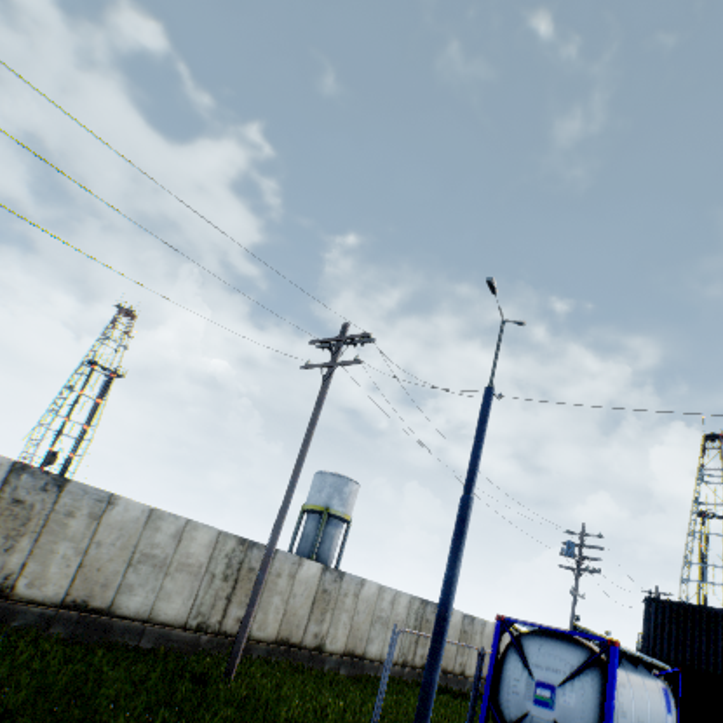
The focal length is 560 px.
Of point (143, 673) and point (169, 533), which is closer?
point (143, 673)

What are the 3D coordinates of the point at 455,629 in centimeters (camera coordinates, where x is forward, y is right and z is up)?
(2723, 487, -1365)

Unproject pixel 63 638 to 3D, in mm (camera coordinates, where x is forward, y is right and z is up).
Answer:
(13948, -7008, -6684)

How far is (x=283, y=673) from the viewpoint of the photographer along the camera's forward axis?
16278 mm

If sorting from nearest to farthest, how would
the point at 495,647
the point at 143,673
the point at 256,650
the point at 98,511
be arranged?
the point at 143,673
the point at 495,647
the point at 98,511
the point at 256,650

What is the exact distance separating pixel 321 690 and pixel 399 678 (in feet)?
30.7

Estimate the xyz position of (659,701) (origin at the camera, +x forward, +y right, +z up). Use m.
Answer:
(13.81, 8.06, -9.20)

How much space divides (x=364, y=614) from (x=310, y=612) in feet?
10.2

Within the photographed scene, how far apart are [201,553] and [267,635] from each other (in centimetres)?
408

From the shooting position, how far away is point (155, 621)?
16194 millimetres

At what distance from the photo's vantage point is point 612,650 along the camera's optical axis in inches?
443

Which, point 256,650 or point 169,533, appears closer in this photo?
point 169,533

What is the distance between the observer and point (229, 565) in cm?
1805

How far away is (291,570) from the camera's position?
783 inches

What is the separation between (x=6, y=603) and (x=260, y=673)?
6158 mm

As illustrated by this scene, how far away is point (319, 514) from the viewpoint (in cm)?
4652

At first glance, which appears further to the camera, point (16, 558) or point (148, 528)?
point (148, 528)

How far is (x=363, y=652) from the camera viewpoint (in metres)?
22.2

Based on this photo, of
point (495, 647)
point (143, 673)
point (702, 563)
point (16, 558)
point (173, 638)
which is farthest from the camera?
point (702, 563)

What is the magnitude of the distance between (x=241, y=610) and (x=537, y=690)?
10103 mm

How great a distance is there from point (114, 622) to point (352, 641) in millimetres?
9925

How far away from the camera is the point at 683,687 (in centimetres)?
1783

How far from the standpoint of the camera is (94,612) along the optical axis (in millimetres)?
15054
